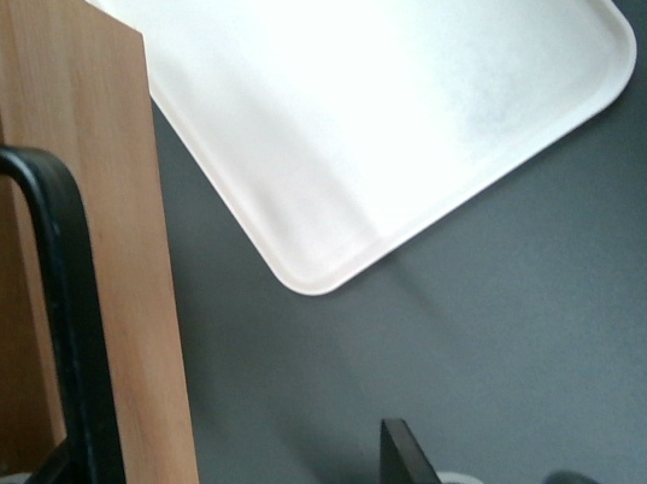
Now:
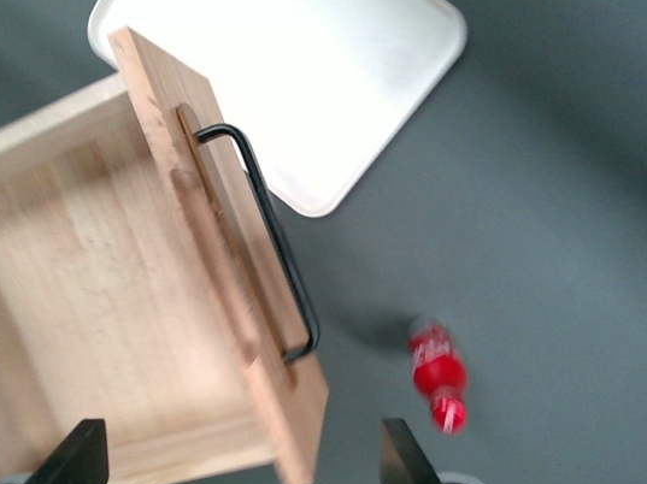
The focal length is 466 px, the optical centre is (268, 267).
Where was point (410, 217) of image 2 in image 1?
[446, 337]
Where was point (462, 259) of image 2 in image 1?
[506, 425]
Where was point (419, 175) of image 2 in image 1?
[481, 279]
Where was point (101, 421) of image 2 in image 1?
on the gripper
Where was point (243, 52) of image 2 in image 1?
[266, 14]
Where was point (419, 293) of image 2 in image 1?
[426, 449]
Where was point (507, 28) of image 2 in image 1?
out of view
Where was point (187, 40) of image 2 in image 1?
out of view
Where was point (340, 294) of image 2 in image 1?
[309, 409]
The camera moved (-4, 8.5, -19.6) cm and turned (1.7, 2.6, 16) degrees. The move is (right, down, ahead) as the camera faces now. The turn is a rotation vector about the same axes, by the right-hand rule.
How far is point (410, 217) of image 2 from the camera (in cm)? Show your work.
Same point in image 1: (446, 337)
Lens distortion: small
Without the rotation = (446, 337) rotated by (-1.7, -2.6, -16) degrees = (437, 301)
Disparity in y = 301 - 217 = 84 px
Pixels from centre = 301 - 267 = 34 px
Depth = (focal length * move down - pixels from centre * move ahead) / disparity = (466 * 8.5 - 34 * (-19.6)) / 84 = (3961 - (-666.4)) / 84 = 4627.4 / 84 = 55.1 cm
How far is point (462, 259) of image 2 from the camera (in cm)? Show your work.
Same point in image 1: (506, 425)
Lens distortion: small
Without the rotation = (506, 425) rotated by (-1.7, -2.6, -16) degrees = (517, 368)
Disparity in y = 368 - 259 = 109 px
Pixels from centre = 368 - 267 = 101 px
Depth = (focal length * move down - pixels from centre * move ahead) / disparity = (466 * 8.5 - 101 * (-19.6)) / 109 = (3961 - (-1979.6)) / 109 = 5940.6 / 109 = 54.5 cm
